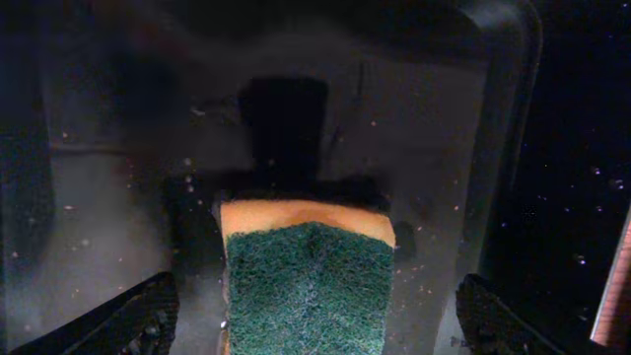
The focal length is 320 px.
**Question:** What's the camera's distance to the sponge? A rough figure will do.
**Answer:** about 9cm

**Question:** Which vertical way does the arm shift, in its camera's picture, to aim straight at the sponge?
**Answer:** up

